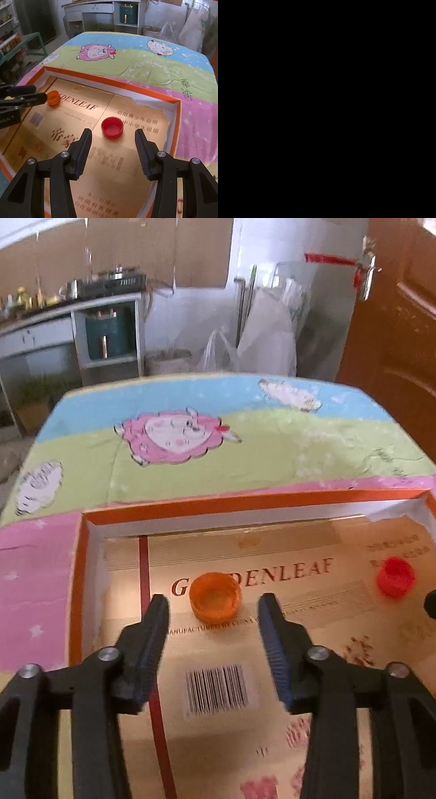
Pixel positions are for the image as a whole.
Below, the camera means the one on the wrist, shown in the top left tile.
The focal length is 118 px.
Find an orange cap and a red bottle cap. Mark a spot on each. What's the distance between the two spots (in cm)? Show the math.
Orange cap: pixel (54, 97), depth ≈ 21.0 cm
Red bottle cap: pixel (111, 127), depth ≈ 16.7 cm
Offset in the image plane ≈ 12.3 cm
Depth offset = 21.0 - 16.7 = 4.3 cm
Total distance = sqrt(offset in the image plane^2 + depth offset^2) = sqrt(12.3^2 + 4.3^2) = 13.0 cm
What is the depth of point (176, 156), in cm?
14.1
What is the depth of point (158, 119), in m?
0.172
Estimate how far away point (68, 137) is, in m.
0.162
